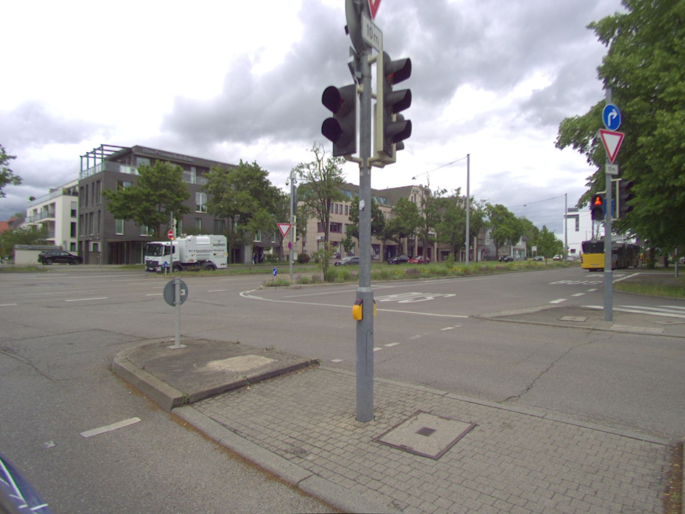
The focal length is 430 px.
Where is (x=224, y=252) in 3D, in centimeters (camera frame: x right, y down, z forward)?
(-999, -36, 3605)

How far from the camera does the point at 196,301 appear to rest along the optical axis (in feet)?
43.2

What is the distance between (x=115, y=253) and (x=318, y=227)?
32.9 m

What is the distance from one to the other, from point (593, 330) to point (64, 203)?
226 ft

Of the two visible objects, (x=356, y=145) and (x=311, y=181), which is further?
(x=311, y=181)

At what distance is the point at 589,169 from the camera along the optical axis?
18.9 metres

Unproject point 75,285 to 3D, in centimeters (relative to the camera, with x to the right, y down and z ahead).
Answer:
(-1167, 124, 1875)

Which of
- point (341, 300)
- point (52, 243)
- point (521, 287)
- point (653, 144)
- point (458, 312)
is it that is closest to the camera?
point (458, 312)

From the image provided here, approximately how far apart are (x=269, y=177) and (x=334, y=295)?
3595 cm

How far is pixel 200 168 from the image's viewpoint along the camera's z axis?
58.5 m

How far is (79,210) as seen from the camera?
6161 centimetres

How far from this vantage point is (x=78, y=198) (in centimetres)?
6157

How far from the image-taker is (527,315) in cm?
963

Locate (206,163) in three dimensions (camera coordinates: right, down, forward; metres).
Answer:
(-18.79, -12.51, 58.92)

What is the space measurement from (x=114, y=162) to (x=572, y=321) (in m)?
52.4

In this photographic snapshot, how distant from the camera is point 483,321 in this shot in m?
8.94

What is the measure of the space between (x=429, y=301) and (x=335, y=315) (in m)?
3.65

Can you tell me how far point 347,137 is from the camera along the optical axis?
3759 millimetres

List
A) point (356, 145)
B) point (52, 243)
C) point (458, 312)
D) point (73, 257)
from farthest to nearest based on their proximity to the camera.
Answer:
1. point (52, 243)
2. point (73, 257)
3. point (458, 312)
4. point (356, 145)

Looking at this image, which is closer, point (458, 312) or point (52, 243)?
point (458, 312)

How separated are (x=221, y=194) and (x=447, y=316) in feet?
142

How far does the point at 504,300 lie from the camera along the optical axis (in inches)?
487

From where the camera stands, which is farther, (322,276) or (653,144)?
(322,276)
